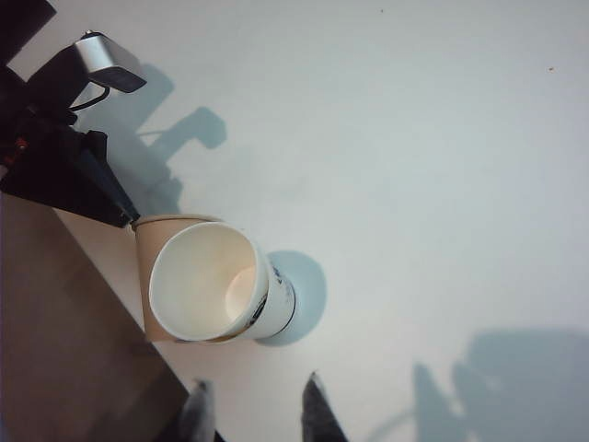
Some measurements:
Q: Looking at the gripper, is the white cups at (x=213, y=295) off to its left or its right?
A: I'm going with left.
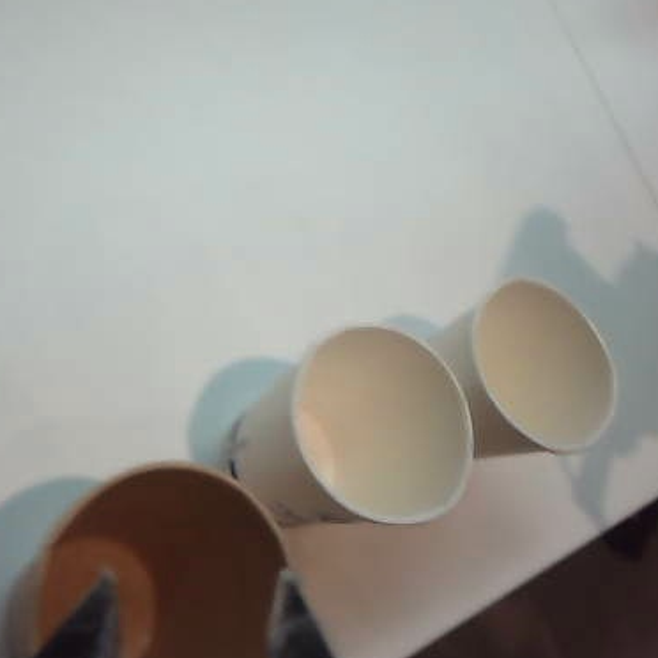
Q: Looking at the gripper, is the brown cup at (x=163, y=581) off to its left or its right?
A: I'm going with left.
